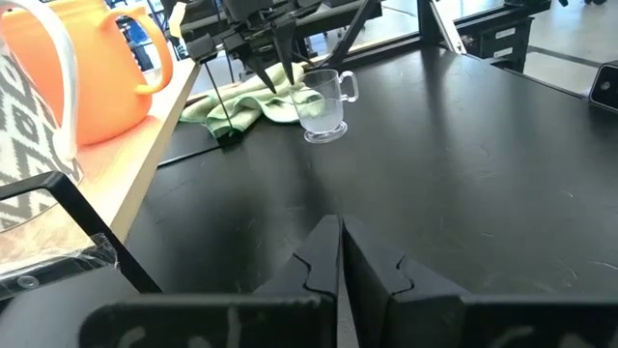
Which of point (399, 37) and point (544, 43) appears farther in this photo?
point (544, 43)

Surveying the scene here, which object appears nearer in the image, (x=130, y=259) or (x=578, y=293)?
(x=130, y=259)

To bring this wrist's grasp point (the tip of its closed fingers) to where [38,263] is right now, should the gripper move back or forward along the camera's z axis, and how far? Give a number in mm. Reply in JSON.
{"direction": "forward", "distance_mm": 18}

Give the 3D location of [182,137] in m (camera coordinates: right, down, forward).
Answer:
(-0.250, -0.076, 0.605)

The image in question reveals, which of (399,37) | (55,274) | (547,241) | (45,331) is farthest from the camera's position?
(399,37)

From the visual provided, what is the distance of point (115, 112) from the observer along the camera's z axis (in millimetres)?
227

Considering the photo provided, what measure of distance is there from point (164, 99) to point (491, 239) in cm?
31.5

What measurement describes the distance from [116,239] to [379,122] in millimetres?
393

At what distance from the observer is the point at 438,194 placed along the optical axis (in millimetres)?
315

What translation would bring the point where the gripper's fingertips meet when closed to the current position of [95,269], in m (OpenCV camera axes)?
(-0.101, 0.019, 0.020)

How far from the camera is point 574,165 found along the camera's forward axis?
0.983 ft

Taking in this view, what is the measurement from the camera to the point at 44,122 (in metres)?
0.161

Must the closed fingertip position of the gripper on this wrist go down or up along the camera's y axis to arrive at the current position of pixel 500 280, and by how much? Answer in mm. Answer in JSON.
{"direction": "down", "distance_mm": 57}

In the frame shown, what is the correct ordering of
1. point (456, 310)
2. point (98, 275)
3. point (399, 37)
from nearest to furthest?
point (456, 310) < point (98, 275) < point (399, 37)

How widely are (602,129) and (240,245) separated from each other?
1.326ft

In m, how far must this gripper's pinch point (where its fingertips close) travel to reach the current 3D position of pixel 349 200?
0.235

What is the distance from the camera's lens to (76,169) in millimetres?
180

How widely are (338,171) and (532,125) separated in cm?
23.5

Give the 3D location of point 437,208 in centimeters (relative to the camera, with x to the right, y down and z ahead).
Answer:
(12.2, 3.0, 30.1)

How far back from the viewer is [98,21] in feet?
0.672

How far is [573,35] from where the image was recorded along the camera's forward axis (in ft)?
8.670

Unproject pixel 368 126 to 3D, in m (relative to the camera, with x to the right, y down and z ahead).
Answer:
(0.084, -0.075, 0.463)

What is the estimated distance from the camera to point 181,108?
0.953 feet

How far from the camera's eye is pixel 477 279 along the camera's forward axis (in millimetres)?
233

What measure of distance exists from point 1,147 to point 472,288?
0.957 ft

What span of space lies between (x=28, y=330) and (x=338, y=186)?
0.348 meters

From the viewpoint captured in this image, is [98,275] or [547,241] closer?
[547,241]
